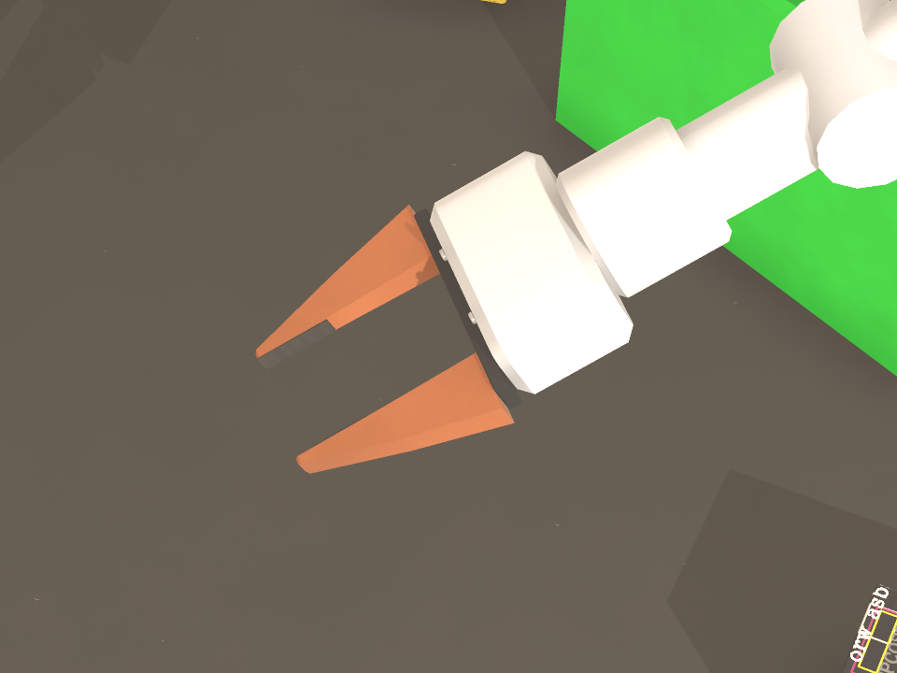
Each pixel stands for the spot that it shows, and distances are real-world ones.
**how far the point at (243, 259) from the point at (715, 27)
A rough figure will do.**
1 ft.

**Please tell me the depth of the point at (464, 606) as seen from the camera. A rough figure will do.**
4 ft.

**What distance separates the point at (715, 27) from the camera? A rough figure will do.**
4 ft.

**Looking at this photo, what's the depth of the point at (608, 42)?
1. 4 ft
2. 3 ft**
1

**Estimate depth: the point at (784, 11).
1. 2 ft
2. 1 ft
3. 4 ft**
3

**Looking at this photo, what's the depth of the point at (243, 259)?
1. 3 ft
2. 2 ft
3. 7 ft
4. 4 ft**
4

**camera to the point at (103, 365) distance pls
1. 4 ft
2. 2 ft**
1

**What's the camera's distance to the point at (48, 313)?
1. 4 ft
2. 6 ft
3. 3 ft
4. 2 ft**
1

